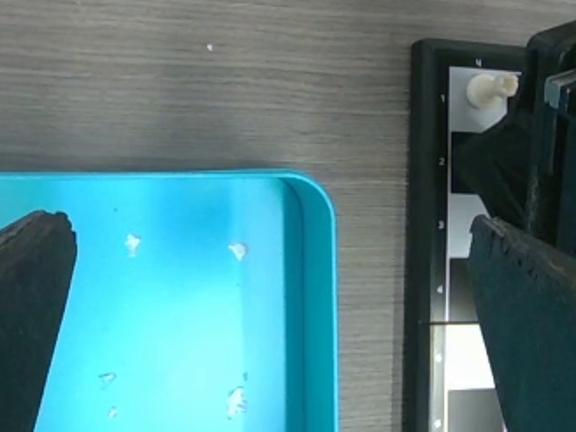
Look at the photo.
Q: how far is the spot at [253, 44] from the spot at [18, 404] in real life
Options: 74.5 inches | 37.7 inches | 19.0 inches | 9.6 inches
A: 9.6 inches
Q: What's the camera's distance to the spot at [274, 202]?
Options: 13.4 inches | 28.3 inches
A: 13.4 inches
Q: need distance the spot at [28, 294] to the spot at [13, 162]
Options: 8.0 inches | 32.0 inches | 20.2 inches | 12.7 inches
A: 8.0 inches
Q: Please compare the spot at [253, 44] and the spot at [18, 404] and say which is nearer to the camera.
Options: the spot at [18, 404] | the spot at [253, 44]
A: the spot at [18, 404]
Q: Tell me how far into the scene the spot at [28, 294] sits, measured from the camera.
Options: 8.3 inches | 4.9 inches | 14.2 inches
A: 4.9 inches
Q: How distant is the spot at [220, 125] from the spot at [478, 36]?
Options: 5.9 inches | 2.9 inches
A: 5.9 inches
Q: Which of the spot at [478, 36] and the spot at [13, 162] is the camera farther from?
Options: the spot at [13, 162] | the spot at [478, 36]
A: the spot at [478, 36]
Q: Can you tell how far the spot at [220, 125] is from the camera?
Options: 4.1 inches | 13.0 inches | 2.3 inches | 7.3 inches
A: 13.0 inches
